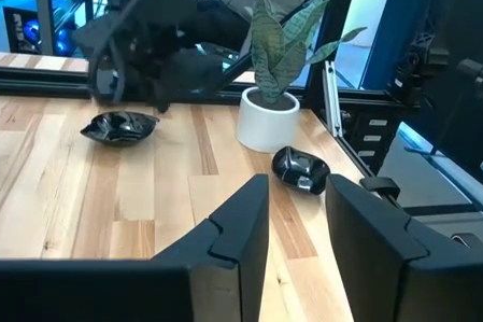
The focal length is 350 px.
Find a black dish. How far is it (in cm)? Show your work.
Position in the image: (118, 128)
Endpoints: (83, 128), (154, 128)
Size in pixels = 154 - 83 = 71 px
Real size: about 9.4 cm
Distance from the camera = focal length * real size / size in pixels = 350 * 9.4 / 71 = 46.3 cm
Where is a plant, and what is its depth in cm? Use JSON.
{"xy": [281, 42], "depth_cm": 49.0}
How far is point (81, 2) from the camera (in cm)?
269.1
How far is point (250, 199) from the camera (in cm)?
8.5
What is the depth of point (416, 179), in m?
2.20
